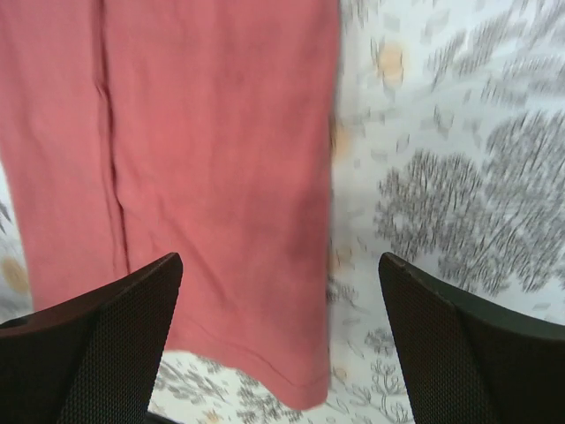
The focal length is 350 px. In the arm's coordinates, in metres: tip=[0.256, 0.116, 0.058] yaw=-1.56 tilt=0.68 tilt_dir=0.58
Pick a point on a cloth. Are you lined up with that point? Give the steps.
Cloth: at (163, 124)
Spot straight below the gripper: (315, 226)
Error right in the picture ≈ -0.097 m
Error up in the picture ≈ 0.053 m
Picture right, in the arm's axes = (cos(yaw), sin(yaw)) = (cos(-1.56), sin(-1.56)) = (0.011, -1.000)
Picture up, in the arm's axes = (-sin(yaw), cos(yaw)) = (1.000, 0.011)
Move = error right × picture right + error up × picture up = -0.097 × (0.011, -1.000) + 0.053 × (1.000, 0.011) = (0.052, 0.098) m
Target = tip + move = (0.256, 0.116) + (0.052, 0.098) = (0.308, 0.214) m
Length of the move = √(0.052² + 0.098²) = 0.111 m
Lined up (within 0.02 m)? 0.111 ≥ 0.02, so no
